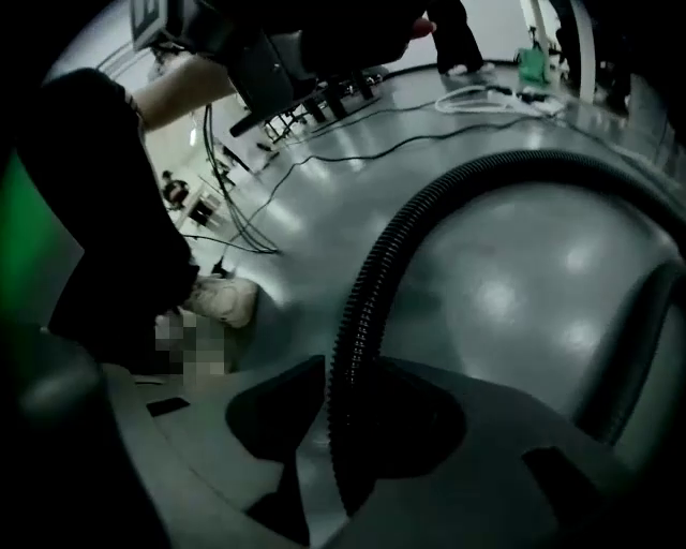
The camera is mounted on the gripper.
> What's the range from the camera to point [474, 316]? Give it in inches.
6.3 inches.
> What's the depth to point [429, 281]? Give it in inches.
7.9 inches.
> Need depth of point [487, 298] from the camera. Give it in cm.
15.8 centimetres.
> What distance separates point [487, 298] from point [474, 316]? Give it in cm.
2.8 centimetres.
